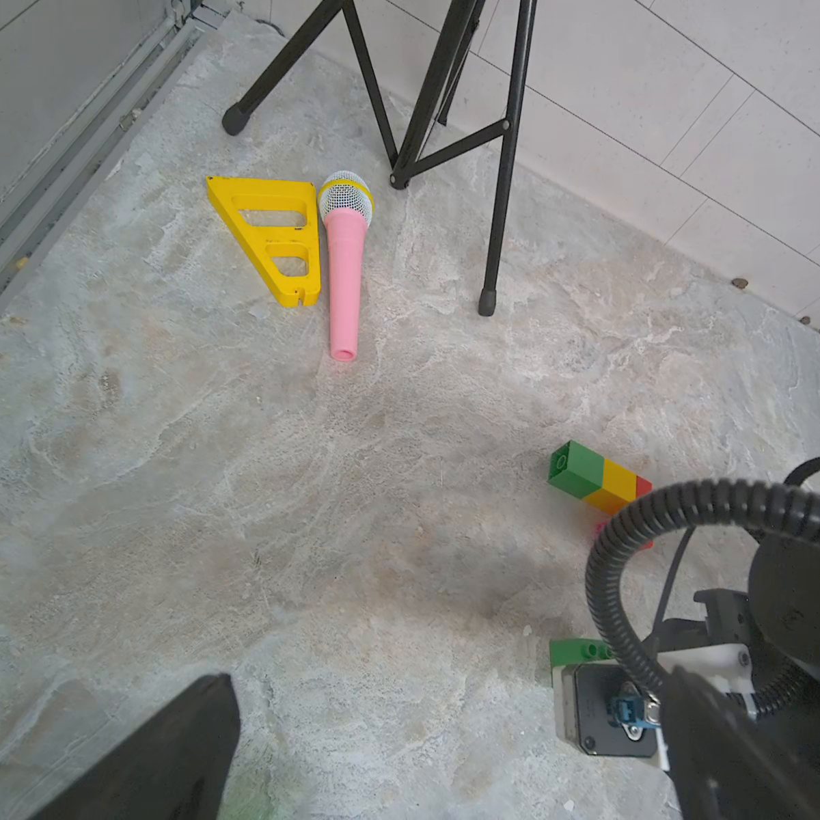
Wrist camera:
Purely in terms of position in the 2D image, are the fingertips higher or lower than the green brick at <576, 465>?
Lower.

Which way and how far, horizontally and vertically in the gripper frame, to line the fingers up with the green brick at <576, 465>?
Right: 0.111 meters, then down: 0.121 meters.

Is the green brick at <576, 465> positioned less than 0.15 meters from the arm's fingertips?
Nope.

